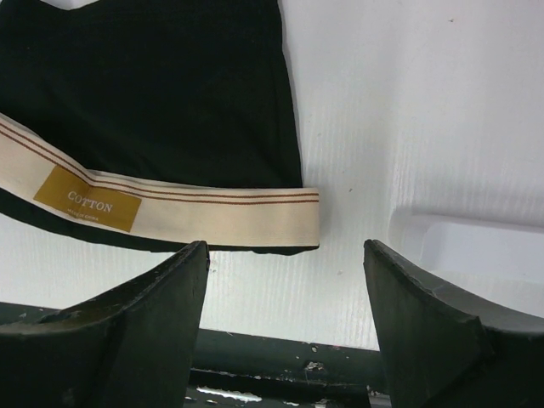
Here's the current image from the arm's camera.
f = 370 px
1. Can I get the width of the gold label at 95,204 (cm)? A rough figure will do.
2cm
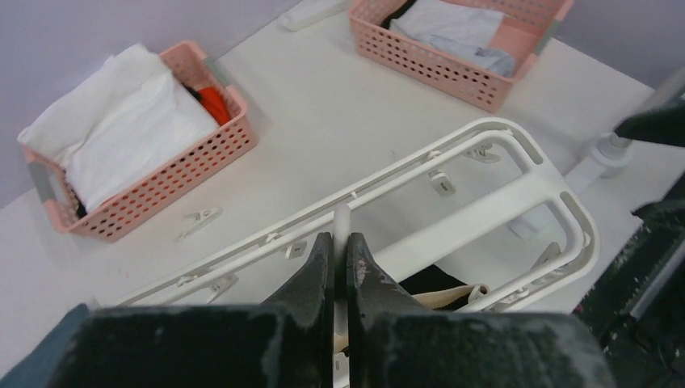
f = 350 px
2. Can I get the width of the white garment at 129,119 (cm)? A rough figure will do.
21cm
